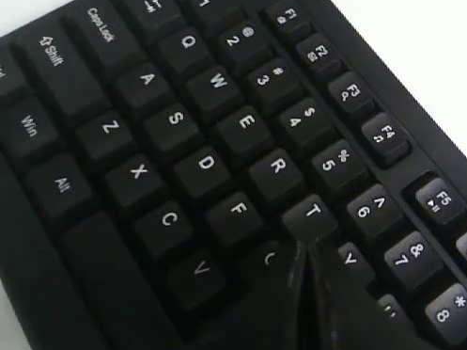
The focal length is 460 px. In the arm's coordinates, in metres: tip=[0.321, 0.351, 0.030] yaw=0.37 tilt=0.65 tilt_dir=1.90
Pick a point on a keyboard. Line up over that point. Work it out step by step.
Keyboard: at (142, 131)
Going straight down, the gripper lands at: (301, 299)
Offset right in the picture: about -0.053 m
Offset up in the picture: about 0.053 m
Picture right, in the arm's axes = (cos(yaw), sin(yaw)) = (cos(0.37), sin(0.37)) = (0.932, 0.362)
Picture up, in the arm's axes = (-sin(yaw), cos(yaw)) = (-0.362, 0.932)
Move = offset right * picture right + offset up * picture up = -0.053 * (0.932, 0.362) + 0.053 * (-0.362, 0.932) = (-0.069, 0.030) m
Target = tip + move = (0.321, 0.351) + (-0.069, 0.030) = (0.252, 0.381) m
Distance to move = sqrt((-0.069)^2 + 0.030^2) = 0.075 m
Lined up before the move (within 0.02 m)? 0.075 >= 0.02, so no
